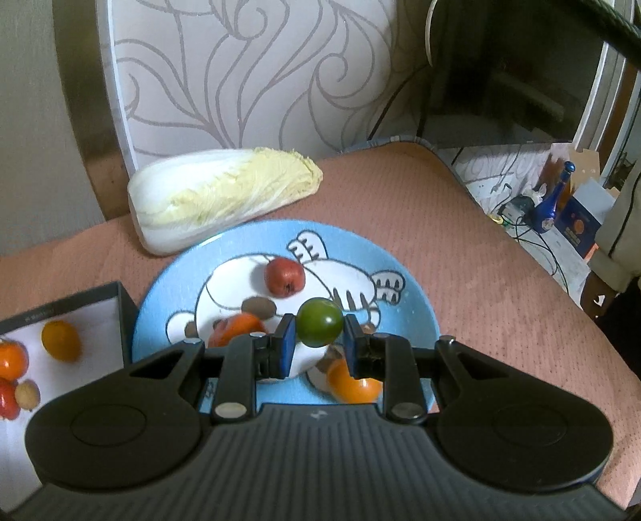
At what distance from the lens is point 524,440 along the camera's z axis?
1.68 inches

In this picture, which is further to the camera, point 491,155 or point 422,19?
point 491,155

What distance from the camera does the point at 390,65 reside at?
42.0 centimetres

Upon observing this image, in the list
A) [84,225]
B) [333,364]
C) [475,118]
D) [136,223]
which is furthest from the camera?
[475,118]

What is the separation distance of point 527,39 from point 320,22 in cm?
42.1

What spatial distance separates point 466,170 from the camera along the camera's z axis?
0.709 meters

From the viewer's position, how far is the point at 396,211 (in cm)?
32.1

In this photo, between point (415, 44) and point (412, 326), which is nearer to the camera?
point (412, 326)

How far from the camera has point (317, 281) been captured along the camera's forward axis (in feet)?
0.778

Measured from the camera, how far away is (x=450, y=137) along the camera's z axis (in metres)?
0.481

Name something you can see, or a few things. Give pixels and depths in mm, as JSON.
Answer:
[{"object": "blue cartoon plate", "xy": [409, 289], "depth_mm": 209}, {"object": "round green fruit", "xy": [319, 324], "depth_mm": 138}, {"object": "red fruit", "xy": [285, 276], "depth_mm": 210}]

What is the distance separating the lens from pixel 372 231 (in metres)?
0.292

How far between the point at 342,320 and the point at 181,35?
0.369 m

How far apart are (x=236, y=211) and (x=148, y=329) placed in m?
0.126

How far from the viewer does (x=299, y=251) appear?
0.247m

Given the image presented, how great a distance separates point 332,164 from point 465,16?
324 mm

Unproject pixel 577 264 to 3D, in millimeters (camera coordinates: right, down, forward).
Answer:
(966, 45, 818)

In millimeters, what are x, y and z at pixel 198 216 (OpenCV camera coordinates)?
(-98, -29, 227)
